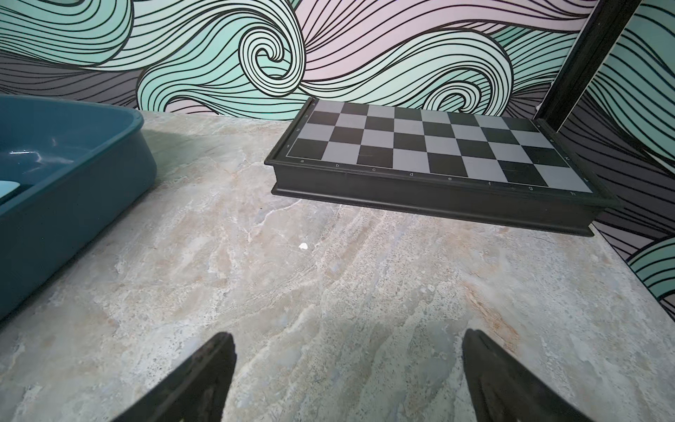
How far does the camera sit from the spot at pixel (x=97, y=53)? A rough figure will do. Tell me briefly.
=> It's 16 inches away.
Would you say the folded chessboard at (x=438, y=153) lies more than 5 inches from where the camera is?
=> yes
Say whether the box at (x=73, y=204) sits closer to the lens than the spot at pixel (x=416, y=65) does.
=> yes
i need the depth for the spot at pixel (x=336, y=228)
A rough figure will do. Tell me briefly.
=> About 10 inches from the camera.
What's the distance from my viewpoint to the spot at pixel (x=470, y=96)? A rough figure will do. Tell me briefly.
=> 16 inches, roughly.
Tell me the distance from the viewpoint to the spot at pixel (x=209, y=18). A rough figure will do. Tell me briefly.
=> I'd estimate 14 inches.
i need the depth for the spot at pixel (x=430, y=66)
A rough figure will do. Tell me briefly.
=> Maybe 15 inches.
